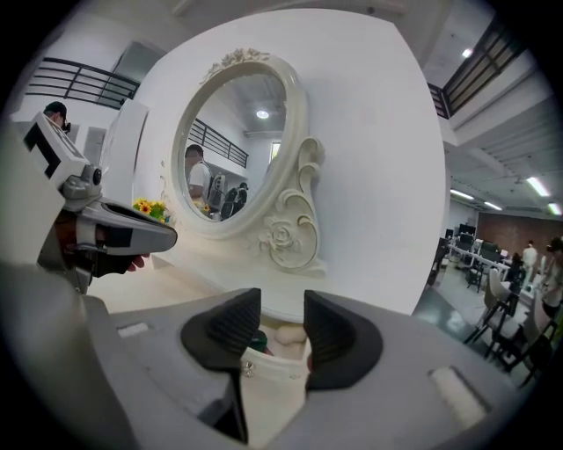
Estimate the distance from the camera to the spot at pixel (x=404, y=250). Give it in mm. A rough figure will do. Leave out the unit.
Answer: 264
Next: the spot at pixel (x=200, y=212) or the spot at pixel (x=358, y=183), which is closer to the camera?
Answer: spot at pixel (x=358, y=183)
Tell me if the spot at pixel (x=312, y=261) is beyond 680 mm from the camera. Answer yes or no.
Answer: No.
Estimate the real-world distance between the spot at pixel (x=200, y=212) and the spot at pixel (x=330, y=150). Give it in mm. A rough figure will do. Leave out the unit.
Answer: 441
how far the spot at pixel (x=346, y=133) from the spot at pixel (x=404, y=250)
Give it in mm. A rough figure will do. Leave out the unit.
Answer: 325
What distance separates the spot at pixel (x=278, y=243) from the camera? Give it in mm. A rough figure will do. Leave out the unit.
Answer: 299
